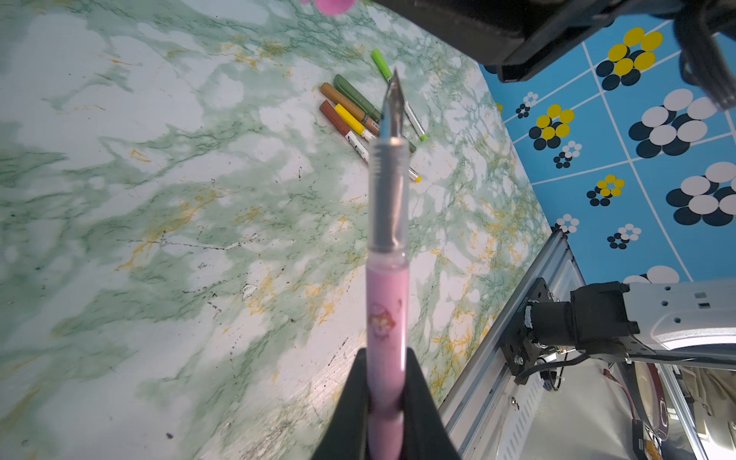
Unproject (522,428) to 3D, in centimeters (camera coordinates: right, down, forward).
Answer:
(18.9, 27.9, 35.5)

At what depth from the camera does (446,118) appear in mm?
461

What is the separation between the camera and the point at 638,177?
1.755 ft

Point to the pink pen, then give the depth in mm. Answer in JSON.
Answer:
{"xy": [387, 302], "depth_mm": 65}

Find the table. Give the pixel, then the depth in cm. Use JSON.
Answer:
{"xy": [159, 199], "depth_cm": 18.6}

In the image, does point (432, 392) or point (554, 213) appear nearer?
point (432, 392)

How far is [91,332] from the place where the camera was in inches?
5.94

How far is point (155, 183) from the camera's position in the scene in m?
0.186

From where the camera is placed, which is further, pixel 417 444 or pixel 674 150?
pixel 674 150

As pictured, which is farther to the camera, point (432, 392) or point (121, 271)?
point (432, 392)

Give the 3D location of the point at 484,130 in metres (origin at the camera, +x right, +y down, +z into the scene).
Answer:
(0.208, -0.160, 0.540)

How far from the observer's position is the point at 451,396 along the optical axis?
301 mm

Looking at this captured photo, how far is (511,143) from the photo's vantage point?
24.11 inches

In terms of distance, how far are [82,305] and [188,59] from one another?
18.9cm

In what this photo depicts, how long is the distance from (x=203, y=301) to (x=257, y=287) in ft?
0.118

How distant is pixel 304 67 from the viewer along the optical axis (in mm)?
298

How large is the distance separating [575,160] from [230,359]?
72.0 cm

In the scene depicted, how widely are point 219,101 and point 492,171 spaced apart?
45.7cm

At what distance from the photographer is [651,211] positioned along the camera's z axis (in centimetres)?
53.6
